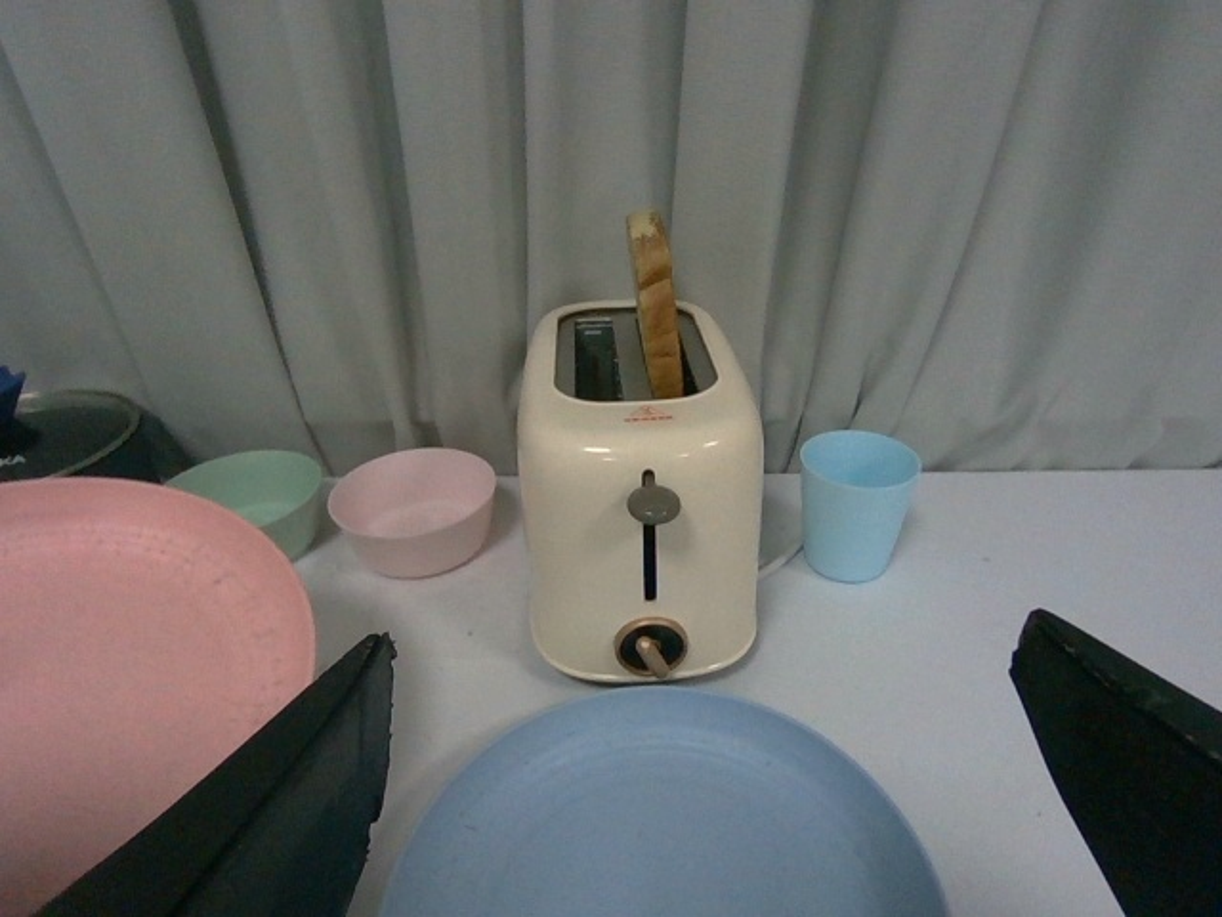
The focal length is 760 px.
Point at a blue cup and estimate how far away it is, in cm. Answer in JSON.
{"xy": [858, 501], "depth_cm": 45.2}
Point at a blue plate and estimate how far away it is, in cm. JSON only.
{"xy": [659, 810], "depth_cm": 35.1}
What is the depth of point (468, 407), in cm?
56.3
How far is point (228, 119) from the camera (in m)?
0.458
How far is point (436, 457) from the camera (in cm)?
57.2
